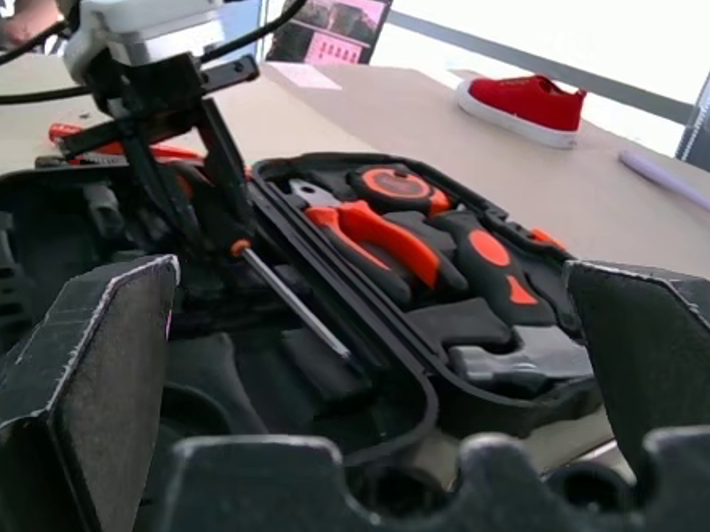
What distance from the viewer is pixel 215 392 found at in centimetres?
22.0

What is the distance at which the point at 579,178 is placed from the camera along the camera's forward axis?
24.18 inches

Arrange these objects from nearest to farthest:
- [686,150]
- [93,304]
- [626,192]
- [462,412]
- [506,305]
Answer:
[93,304] < [462,412] < [506,305] < [626,192] < [686,150]

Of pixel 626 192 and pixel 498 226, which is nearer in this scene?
pixel 498 226

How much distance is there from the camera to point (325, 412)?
0.24 m

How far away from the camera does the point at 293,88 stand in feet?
2.36

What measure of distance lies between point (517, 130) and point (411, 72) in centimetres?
27.2

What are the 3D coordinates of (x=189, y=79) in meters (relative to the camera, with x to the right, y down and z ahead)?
(-0.073, -0.083, 0.274)

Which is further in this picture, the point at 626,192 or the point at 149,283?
the point at 626,192

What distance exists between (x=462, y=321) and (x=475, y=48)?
0.87 m

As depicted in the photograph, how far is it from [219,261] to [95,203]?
0.271 ft

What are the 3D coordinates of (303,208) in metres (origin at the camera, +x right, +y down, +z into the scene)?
(-0.029, -0.033, 0.355)

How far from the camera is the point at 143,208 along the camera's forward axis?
33.5cm

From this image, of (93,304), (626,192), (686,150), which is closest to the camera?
(93,304)

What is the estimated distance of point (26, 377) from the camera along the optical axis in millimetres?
61

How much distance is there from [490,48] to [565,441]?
2.943 ft

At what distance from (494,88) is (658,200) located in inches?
9.16

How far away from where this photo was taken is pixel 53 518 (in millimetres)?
61

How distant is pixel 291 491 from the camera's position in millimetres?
49

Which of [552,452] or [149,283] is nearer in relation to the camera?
[149,283]

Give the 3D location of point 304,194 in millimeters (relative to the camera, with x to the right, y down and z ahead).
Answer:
(-31, -45, 387)

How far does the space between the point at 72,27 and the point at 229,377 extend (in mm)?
180

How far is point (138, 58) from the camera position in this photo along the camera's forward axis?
251mm
